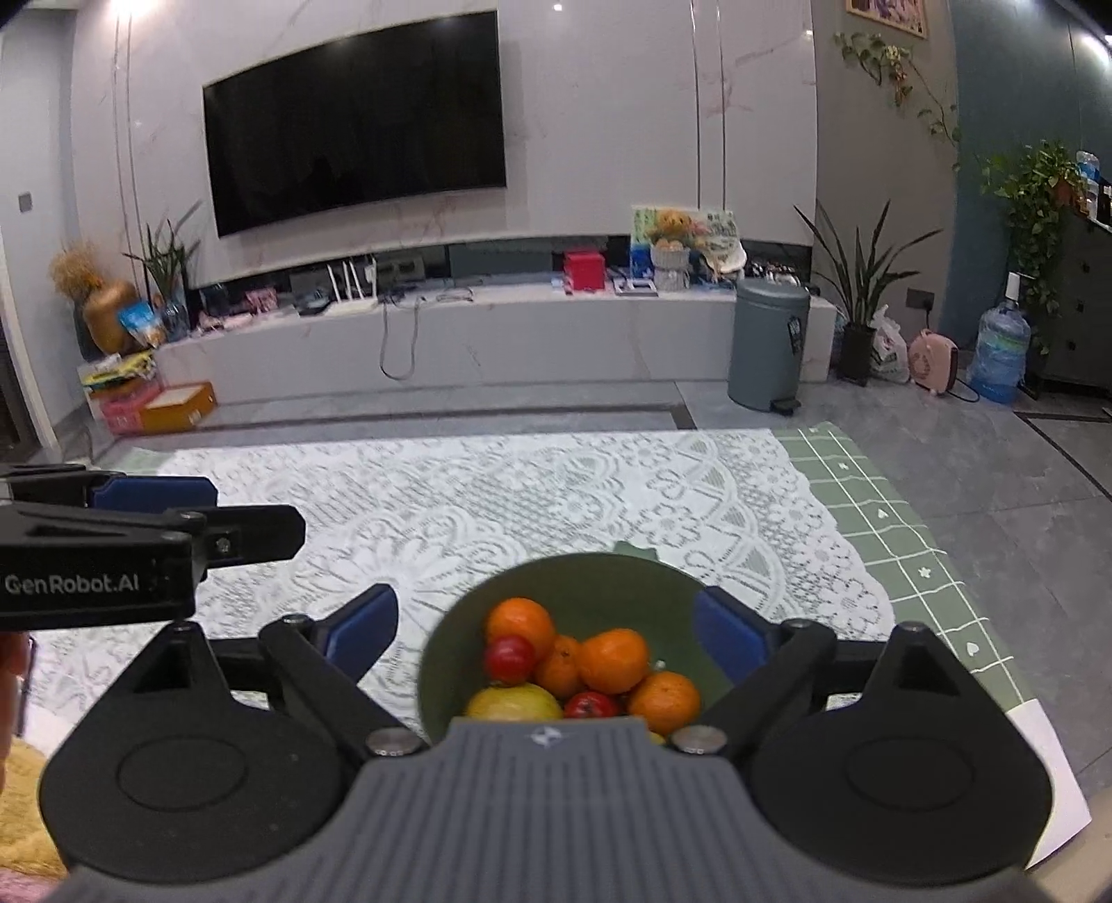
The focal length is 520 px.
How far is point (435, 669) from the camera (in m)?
0.290
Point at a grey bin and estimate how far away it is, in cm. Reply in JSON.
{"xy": [770, 315], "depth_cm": 146.8}
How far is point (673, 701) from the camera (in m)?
0.294
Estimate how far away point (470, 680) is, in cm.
31.8
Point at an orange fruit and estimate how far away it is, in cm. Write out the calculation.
Location: (616, 656)
Opposite edges: (579, 671), (648, 653)
Size in the image = √((648 − 579)² + (671 − 653)²) = 71 px
Physical size ≈ 4.5 cm
Distance = focal length × physical size ÷ size in the image = 520 × 4.5 ÷ 71 = 33.0 cm
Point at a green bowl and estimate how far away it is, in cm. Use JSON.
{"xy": [592, 594], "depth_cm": 35.8}
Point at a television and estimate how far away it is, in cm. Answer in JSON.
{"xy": [395, 111], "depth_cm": 148.3}
